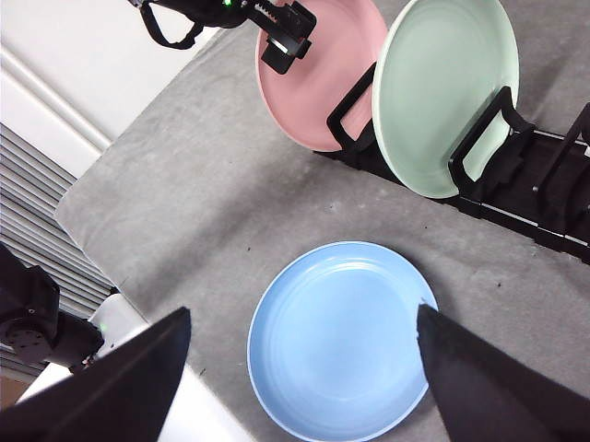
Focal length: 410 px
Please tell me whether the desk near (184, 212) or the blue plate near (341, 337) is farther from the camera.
desk

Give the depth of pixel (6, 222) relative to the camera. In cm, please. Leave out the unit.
140.2

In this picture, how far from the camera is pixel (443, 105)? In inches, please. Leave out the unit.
16.7

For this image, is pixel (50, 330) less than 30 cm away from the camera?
no

